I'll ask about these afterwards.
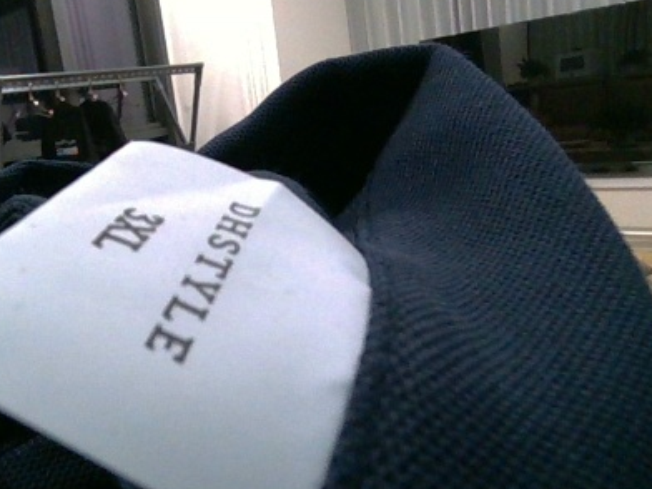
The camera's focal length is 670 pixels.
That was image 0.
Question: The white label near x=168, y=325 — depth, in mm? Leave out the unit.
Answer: 65

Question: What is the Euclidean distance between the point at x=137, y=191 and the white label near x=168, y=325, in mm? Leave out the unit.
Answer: 18

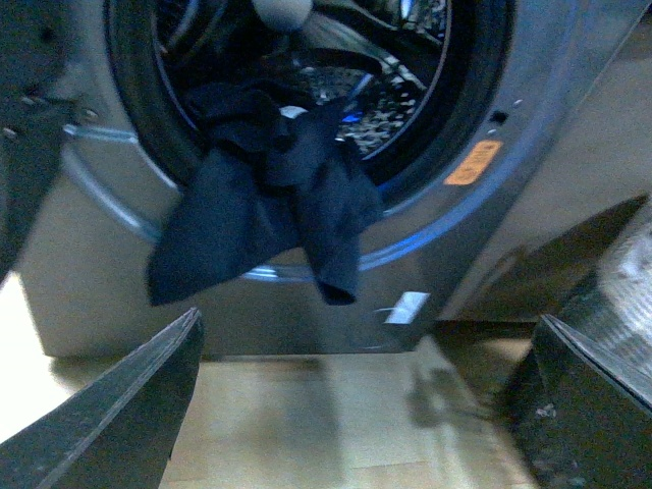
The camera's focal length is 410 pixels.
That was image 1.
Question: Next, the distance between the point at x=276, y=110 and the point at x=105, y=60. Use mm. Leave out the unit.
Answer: 166

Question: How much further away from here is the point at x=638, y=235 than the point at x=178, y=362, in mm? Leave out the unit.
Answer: 448

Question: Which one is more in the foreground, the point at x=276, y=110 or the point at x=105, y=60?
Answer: point at x=105, y=60

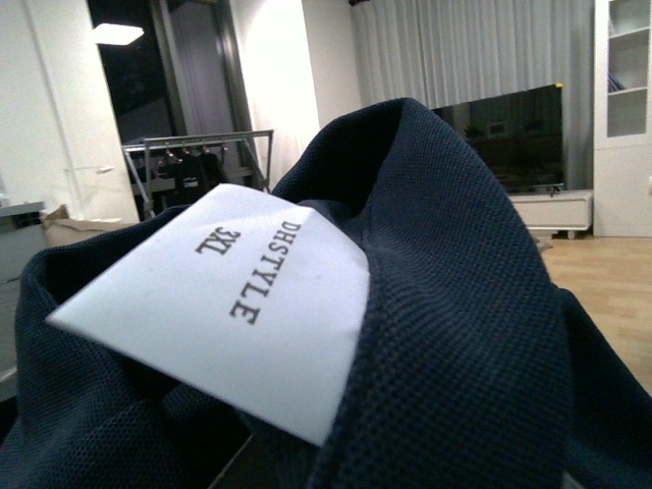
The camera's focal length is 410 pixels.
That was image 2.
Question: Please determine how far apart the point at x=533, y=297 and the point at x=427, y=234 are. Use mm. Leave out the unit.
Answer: 20

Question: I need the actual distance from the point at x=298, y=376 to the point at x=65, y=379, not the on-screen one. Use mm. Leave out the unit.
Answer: 45

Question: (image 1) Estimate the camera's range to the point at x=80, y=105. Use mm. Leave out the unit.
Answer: 356

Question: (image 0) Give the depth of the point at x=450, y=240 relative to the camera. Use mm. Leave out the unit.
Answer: 76

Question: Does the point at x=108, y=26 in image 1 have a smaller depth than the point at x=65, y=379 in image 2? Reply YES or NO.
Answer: NO

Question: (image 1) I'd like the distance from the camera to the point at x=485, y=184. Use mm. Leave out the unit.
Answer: 499

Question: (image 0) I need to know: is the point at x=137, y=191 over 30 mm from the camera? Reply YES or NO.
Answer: YES

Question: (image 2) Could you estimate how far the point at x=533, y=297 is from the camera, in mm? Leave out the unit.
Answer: 66

